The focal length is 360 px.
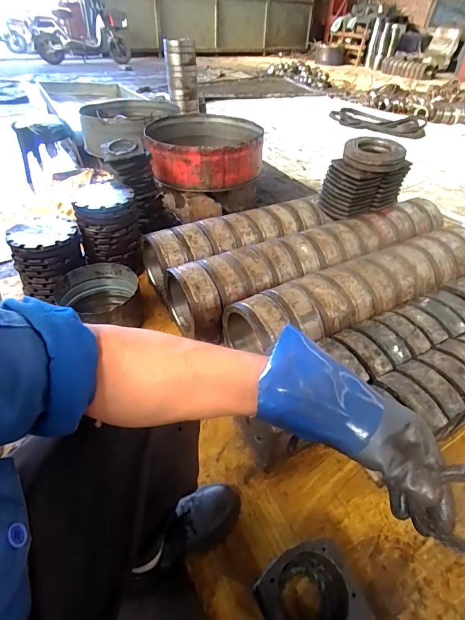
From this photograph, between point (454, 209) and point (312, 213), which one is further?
point (454, 209)

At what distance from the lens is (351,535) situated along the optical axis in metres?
0.757

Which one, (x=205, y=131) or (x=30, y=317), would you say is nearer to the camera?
(x=30, y=317)

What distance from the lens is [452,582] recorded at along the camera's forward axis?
70.2cm

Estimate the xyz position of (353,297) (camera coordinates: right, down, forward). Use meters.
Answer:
(0.338, -0.039, 0.990)

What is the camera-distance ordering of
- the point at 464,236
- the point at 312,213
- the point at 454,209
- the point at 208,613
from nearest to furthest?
1. the point at 208,613
2. the point at 464,236
3. the point at 312,213
4. the point at 454,209

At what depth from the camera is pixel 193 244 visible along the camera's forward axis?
1169mm

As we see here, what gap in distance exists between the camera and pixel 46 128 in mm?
1646

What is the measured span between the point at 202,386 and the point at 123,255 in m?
0.991

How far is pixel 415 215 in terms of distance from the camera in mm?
1328

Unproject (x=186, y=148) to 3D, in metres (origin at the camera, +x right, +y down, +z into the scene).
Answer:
(-0.176, -0.623, 1.358)

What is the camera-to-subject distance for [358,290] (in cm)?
99.3

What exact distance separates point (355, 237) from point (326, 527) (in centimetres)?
86.9

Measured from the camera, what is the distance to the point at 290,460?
892mm

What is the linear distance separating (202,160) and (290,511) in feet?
3.941

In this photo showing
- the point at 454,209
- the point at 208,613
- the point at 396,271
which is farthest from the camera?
the point at 454,209

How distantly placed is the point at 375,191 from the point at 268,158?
3.806 feet

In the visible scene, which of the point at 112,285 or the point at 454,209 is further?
the point at 454,209

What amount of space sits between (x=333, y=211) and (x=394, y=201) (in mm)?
247

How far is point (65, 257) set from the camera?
3.693 feet

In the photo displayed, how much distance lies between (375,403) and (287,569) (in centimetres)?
52.2

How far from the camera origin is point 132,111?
1.826 m

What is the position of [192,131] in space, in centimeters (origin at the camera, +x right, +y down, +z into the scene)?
(-18.7, -84.9, 166.3)
